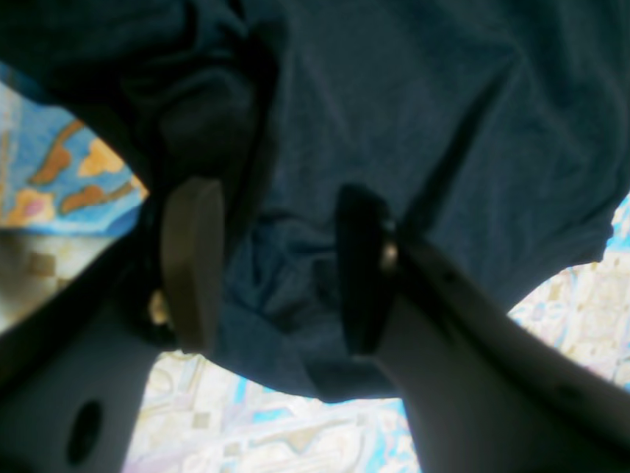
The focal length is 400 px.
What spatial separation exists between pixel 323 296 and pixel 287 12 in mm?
118

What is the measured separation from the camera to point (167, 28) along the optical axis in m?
0.127

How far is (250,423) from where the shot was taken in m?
0.179

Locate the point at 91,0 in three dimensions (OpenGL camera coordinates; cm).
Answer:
(-6.7, 7.1, -11.4)

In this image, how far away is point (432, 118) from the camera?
0.204m

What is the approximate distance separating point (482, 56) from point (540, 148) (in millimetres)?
73

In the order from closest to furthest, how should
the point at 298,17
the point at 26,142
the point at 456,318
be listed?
the point at 456,318 → the point at 26,142 → the point at 298,17

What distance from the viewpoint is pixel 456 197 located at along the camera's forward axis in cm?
21.9

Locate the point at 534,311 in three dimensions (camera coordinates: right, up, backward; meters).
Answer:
(0.145, -0.050, -0.285)

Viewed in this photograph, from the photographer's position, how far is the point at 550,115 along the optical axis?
0.814ft

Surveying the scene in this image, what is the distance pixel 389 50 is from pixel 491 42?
6.5cm

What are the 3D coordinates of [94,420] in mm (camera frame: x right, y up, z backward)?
(-40, -33, -68)

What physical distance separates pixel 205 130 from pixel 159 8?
4.3 cm

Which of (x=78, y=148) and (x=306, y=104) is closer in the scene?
(x=78, y=148)

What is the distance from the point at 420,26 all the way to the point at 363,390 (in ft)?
0.576

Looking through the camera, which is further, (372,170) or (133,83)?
(372,170)

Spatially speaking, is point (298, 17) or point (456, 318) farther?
point (298, 17)

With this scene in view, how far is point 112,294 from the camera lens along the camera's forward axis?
7.2cm

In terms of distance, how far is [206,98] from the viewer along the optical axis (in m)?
0.122

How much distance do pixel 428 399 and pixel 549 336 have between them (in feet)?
0.873

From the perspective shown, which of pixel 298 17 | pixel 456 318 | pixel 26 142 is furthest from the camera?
pixel 298 17

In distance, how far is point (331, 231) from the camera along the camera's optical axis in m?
0.181

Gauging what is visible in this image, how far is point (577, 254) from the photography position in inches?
11.79
